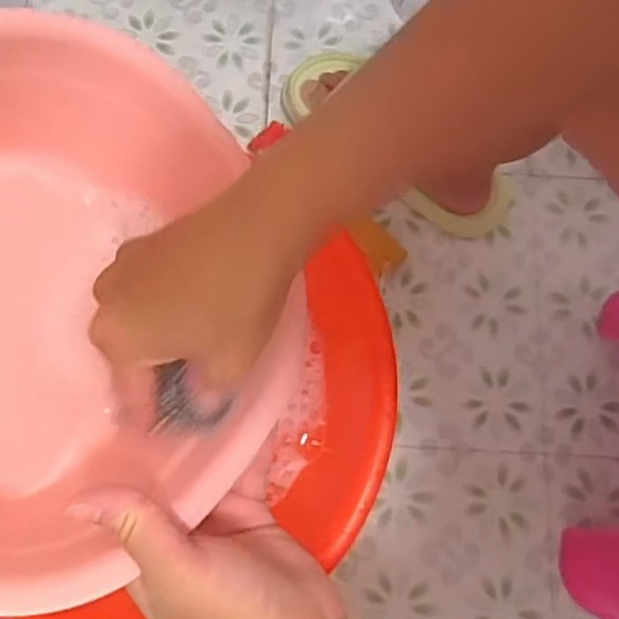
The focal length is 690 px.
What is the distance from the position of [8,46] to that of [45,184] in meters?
0.089

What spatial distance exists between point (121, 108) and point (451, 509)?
21.65 inches

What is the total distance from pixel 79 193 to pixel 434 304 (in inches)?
18.61

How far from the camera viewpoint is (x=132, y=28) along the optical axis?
80.0cm

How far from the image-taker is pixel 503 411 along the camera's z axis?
29.80 inches

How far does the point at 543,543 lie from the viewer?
74.3cm

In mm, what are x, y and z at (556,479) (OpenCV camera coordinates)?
(247, 163, 754)

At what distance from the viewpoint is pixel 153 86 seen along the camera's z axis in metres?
0.338

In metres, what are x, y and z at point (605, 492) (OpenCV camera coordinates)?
(0.296, 0.175, 0.756)

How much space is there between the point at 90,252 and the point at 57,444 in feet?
0.345

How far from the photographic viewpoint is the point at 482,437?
29.64 inches

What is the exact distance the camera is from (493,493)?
2.448ft

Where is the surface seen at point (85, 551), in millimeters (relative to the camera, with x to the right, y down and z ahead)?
(-91, 93, 286)

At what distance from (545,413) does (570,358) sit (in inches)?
2.55

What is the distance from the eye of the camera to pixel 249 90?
2.575 ft

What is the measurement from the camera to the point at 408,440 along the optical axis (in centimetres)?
74.5

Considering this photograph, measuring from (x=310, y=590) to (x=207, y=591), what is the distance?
4.6cm

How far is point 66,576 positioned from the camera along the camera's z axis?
0.269m
